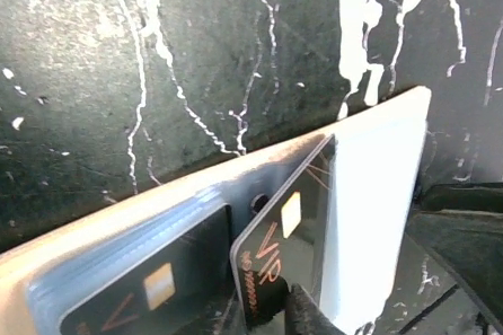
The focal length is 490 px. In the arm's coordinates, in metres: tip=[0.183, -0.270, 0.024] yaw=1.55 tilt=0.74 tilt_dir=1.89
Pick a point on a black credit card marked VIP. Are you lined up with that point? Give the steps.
Black credit card marked VIP: at (297, 227)
Going straight down, the gripper lands at: (260, 288)
Gap right in the image ≈ 0.014 m
Gap up in the image ≈ 0.017 m
Image right, in the arm's axes = (cos(yaw), sin(yaw)) = (cos(1.55), sin(1.55)) = (0.021, 1.000)
Image up, in the arm's axes = (-sin(yaw), cos(yaw)) = (-1.000, 0.021)
Move = gap right · image right + gap up · image up = 0.014 · (0.021, 1.000) + 0.017 · (-1.000, 0.021) = (-0.017, 0.014) m
Target = tip + move = (0.183, -0.270) + (-0.017, 0.014) = (0.166, -0.256) m
Distance to move = √((-0.017)² + 0.014²) = 0.022 m
Lined up (within 0.02 m)? 0.022 ≥ 0.02, so no
